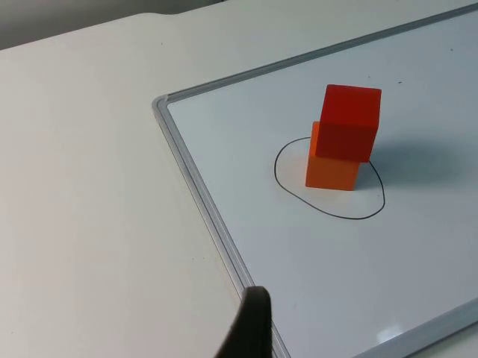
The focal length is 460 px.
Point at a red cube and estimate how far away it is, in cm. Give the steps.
Location: (351, 110)
Opposite edges: (343, 160), (354, 86)
Apparent span = sqrt((354 - 343)^2 + (160 - 86)^2) = 75 px
Real span ≈ 6.9 cm
Distance = focal length * real span / apparent span = 460 * 6.9 / 75 = 42.3 cm
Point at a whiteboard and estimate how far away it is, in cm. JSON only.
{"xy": [381, 285], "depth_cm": 41.2}
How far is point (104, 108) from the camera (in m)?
0.59
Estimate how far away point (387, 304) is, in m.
0.40
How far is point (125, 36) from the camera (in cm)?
69.3
